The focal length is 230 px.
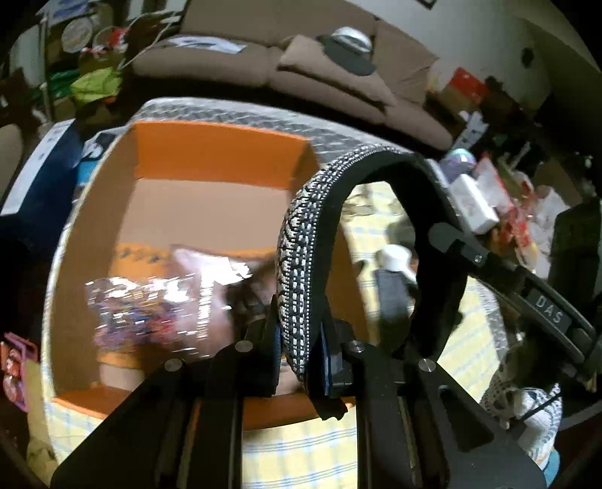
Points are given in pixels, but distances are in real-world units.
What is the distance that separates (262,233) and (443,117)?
1.73m

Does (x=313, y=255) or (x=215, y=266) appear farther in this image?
(x=215, y=266)

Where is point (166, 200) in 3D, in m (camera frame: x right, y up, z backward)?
(-0.175, 0.056, -0.267)

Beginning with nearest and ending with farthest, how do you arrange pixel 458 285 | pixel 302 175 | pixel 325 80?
1. pixel 458 285
2. pixel 302 175
3. pixel 325 80

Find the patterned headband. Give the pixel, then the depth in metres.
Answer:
[297,263], 0.086 metres

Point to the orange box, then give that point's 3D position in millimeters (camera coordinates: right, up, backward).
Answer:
(222, 162), at (-102, 108, -285)

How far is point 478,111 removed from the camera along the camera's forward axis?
1330 millimetres

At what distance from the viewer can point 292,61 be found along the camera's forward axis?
0.72 meters

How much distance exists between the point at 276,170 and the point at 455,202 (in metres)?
0.55

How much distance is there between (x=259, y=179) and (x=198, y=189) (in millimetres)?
89

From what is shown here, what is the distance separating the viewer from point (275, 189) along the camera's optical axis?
1.122ft

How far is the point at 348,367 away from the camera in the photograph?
70mm

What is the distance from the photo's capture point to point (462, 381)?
275mm

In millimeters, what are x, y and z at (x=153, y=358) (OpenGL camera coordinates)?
(-122, -97, -149)

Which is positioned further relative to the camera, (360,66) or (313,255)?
(360,66)

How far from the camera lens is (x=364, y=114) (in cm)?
95.0

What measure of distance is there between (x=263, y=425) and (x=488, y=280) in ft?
0.53

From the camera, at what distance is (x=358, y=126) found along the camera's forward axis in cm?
102.2

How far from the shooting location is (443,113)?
1266 millimetres

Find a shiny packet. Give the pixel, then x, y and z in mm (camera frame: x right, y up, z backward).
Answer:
[151, 297], at (-126, -47, -165)
